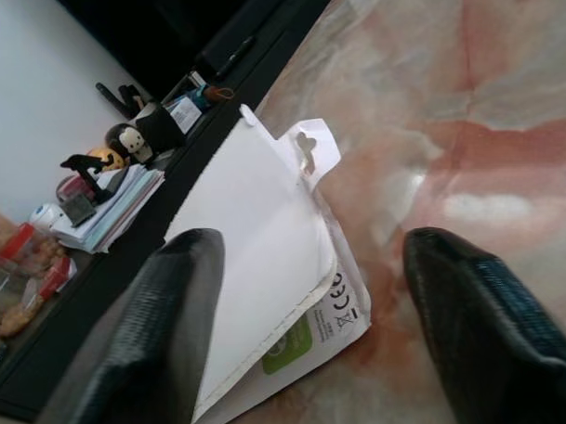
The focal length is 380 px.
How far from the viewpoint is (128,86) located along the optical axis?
1.213 meters

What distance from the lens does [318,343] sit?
0.386ft

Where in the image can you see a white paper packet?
(268, 268)

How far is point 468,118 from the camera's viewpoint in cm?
14.1

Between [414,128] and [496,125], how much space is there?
3.4cm

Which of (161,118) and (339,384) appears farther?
(161,118)

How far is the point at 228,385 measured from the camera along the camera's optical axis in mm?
123

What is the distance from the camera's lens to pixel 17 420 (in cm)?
76.5

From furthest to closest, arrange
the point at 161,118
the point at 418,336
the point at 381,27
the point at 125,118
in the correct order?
the point at 125,118 > the point at 161,118 > the point at 381,27 > the point at 418,336

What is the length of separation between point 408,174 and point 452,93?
0.045 metres

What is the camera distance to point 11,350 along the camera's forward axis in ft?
2.605

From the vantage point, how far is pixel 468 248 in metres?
0.086

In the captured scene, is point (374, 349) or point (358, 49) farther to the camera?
point (358, 49)

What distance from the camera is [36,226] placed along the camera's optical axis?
0.967 metres

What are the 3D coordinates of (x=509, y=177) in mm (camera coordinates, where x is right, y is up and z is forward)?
(68, 10, 113)

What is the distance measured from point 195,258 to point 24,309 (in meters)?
0.938

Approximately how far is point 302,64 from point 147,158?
0.875 metres

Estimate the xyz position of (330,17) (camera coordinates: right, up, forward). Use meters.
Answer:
(0.042, 0.172, 0.333)
